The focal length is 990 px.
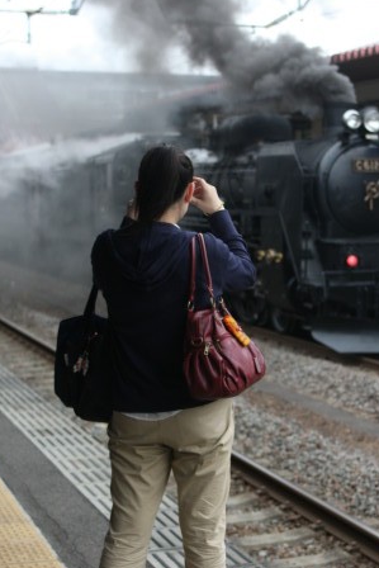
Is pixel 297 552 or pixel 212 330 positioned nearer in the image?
pixel 212 330

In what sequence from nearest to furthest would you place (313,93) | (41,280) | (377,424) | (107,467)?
1. (107,467)
2. (377,424)
3. (313,93)
4. (41,280)

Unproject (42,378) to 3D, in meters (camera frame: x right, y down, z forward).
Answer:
(-1.45, 0.93, 9.81)

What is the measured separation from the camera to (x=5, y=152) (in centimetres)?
2704

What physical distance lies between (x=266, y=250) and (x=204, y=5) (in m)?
4.81

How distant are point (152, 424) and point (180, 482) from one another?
22 centimetres

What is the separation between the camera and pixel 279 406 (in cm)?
866

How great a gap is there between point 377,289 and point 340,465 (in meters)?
5.16

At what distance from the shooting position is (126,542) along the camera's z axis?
290 cm

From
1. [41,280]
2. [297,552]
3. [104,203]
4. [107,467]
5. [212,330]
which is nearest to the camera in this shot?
[212,330]

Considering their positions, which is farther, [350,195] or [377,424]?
[350,195]

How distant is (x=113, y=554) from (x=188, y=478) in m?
0.31

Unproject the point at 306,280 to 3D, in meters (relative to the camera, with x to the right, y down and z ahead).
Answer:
(1.35, -0.04, 11.45)

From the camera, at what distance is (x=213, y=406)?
2863 mm

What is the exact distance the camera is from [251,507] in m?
5.66

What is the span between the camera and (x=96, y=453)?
650 cm

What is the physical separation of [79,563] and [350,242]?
793 centimetres

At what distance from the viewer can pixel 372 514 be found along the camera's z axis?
5565mm

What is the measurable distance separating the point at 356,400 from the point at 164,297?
6453 mm

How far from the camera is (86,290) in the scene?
1819 cm

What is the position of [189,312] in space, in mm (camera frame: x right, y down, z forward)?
(0, 81, 2807)

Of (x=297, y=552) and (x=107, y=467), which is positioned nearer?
(x=297, y=552)

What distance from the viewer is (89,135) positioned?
63.5 feet
